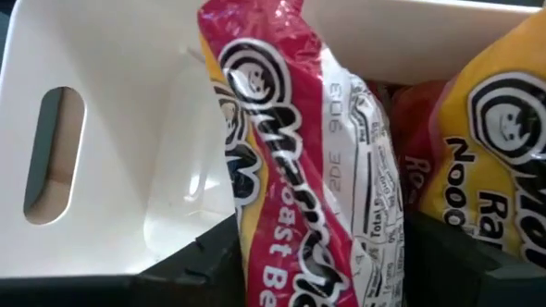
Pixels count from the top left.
Would rotating the camera to the right push the yellow-orange packet at (516,154) further from the centre of view?
Answer:
no
Moving a pointer rightward across the image, is the white-maroon noodle packet at (304,181) reached after the yellow-orange packet at (516,154)?
Answer:
no
